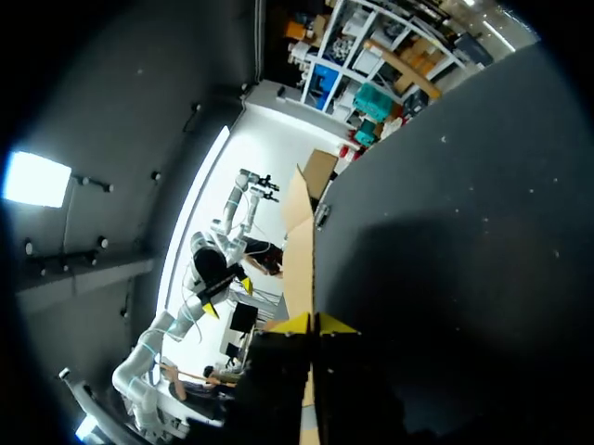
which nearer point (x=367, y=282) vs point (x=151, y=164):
point (x=367, y=282)
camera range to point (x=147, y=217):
8 ft
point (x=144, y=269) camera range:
8 ft
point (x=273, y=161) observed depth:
11 ft
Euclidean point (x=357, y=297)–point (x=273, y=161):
11 ft
